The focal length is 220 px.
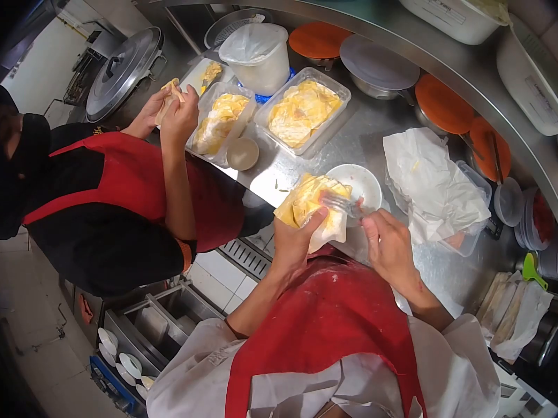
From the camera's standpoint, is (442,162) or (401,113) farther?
(401,113)

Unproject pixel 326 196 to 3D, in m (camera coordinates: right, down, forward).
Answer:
(0.068, -0.018, 0.302)

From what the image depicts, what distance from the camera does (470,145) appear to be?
38.5 cm

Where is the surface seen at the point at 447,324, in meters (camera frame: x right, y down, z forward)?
(0.312, 0.220, 0.268)

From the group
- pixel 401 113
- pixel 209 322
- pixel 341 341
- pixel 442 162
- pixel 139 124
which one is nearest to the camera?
pixel 341 341

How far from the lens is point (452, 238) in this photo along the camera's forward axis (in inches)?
17.82

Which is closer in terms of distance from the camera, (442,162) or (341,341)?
(341,341)

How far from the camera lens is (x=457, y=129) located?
1.340 feet

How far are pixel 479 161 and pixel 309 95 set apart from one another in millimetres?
532

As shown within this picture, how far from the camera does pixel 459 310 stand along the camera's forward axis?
0.453 meters

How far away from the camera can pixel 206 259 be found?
5.040 feet

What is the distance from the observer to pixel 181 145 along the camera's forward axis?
1.214 ft

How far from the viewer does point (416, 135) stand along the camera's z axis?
45.0 cm

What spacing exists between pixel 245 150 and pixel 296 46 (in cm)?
36.7

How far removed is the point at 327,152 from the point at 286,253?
352 mm

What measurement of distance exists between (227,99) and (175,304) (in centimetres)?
143.1

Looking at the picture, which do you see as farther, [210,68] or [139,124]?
[210,68]

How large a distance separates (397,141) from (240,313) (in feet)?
1.675

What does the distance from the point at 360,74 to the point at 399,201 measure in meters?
0.342

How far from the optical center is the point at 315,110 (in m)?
0.542

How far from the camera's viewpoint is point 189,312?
4.474 feet

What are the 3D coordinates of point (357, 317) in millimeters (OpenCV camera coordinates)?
(108, 152, 259)

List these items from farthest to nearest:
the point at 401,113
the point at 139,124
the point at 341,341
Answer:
the point at 401,113, the point at 139,124, the point at 341,341
